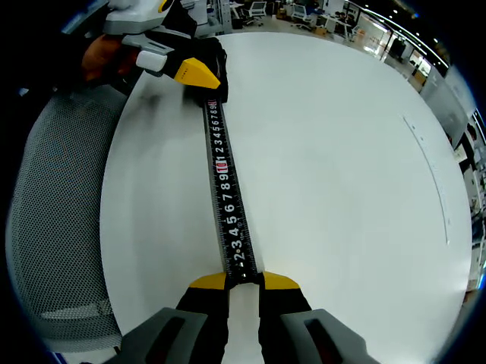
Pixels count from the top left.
**Question:** Measure the width of the tape measure from the image. Measure in inches.
**Answer:** 0.9

**Question:** Tell me the distance from the camera to the tape measure. Measure in inches.
**Answer:** 4.7

